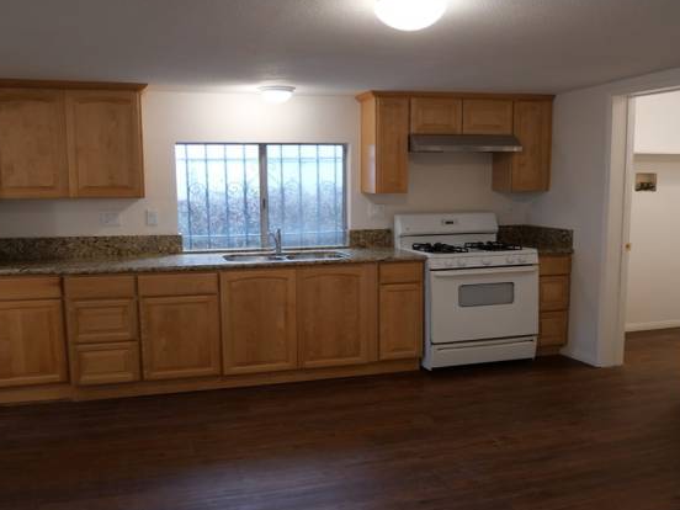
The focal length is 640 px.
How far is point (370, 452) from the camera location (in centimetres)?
325

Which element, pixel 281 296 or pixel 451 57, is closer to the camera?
pixel 451 57

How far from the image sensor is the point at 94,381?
13.6 feet

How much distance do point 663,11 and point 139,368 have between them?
3.56 m

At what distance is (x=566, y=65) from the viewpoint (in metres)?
3.74

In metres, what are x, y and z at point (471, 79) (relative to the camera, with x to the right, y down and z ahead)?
(0.88, -1.18, 4.25)

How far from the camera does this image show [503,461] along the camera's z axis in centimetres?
311

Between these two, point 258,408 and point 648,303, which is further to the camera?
point 648,303

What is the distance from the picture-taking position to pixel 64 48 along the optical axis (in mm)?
3247

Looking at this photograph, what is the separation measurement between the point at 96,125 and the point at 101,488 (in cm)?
243

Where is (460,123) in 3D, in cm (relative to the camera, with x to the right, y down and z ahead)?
(93, -102, 490)

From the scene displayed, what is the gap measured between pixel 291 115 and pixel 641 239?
130 inches

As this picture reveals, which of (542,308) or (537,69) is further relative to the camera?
(542,308)

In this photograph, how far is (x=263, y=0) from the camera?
2.41m

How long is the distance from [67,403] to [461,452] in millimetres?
2508

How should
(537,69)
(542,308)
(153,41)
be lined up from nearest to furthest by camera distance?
(153,41), (537,69), (542,308)

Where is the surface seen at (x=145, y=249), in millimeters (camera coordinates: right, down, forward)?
(-1421, -41, 4776)

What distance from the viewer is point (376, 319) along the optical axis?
15.0 ft

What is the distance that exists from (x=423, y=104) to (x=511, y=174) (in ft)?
3.06

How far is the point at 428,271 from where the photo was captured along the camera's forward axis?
4.59 metres

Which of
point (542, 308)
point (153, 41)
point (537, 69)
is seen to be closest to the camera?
point (153, 41)

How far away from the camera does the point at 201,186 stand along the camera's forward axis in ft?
16.1

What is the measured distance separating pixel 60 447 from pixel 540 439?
2.53 meters
